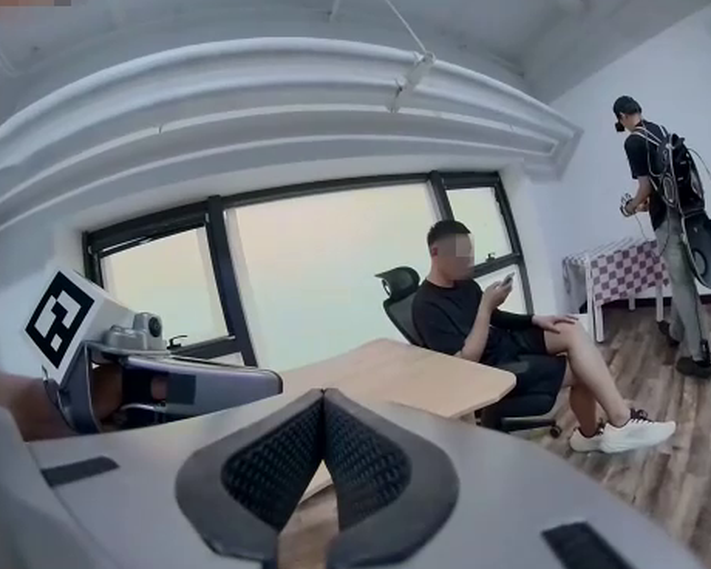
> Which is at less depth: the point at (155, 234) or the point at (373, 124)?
point at (155, 234)
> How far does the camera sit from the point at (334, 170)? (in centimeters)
136.2
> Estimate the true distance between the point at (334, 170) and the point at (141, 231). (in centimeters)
125.0
